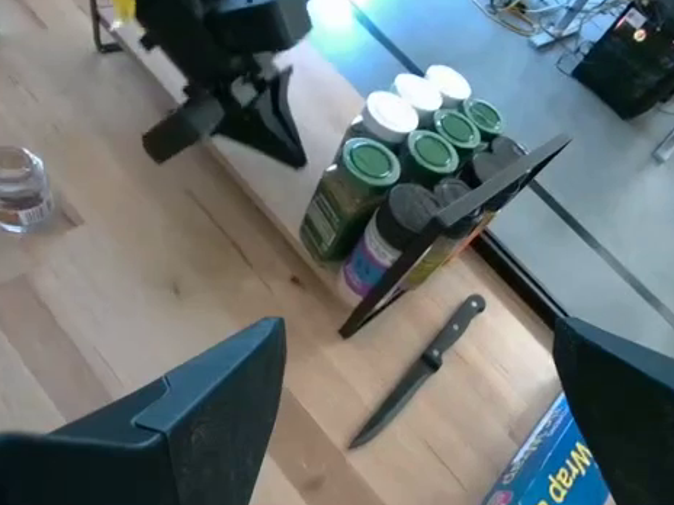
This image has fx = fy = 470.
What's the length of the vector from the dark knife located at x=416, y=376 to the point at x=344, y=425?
roughly 81 millimetres
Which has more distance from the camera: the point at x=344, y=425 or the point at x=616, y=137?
Probably the point at x=616, y=137.
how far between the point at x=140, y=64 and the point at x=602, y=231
Roughly 2067 millimetres in a straight line.
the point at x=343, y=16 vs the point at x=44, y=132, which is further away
The point at x=343, y=16.
